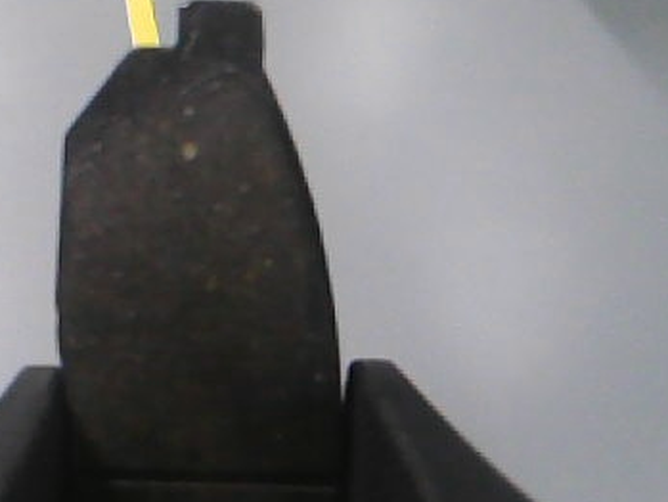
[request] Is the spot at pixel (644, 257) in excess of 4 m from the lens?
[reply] no
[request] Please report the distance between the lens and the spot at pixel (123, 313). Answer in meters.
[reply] 0.1
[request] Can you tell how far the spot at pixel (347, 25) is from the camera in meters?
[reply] 2.0
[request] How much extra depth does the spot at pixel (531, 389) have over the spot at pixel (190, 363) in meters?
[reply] 1.3
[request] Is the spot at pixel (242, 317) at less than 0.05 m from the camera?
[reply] no
